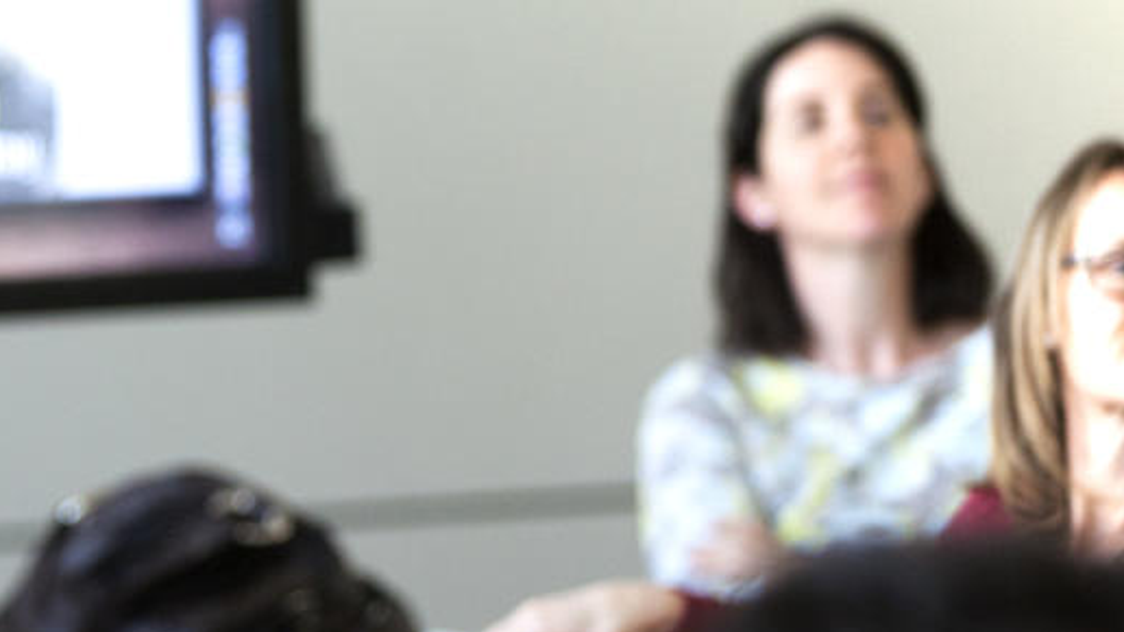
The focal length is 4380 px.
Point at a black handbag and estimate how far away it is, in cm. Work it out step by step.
Position in the image: (194, 591)
Endpoints: (16, 587), (408, 611)
Apparent size = √((408 − 16)² + (611 − 587)²) = 393 px
Actual size ≈ 34.5 cm
Depth = focal length × actual size ÷ apparent size = 4380 × 34.5 ÷ 393 = 384.5 cm
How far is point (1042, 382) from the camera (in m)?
3.278
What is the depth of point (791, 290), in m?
4.190
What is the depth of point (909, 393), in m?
4.044
